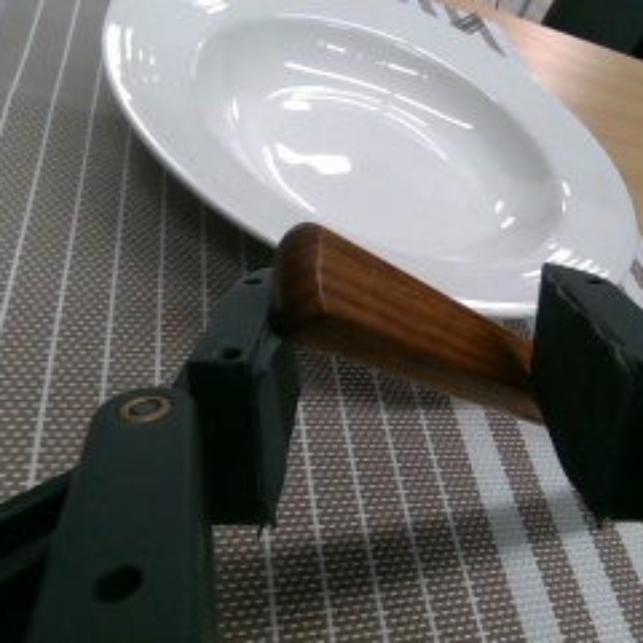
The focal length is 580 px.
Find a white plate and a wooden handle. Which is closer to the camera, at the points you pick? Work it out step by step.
White plate: pixel (336, 113), depth ≈ 25.4 cm
Wooden handle: pixel (354, 309), depth ≈ 8.6 cm
Depths: 8.6 < 25.4
Answer: wooden handle
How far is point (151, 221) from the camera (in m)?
0.19
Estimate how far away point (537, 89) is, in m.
0.29
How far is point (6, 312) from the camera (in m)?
0.15
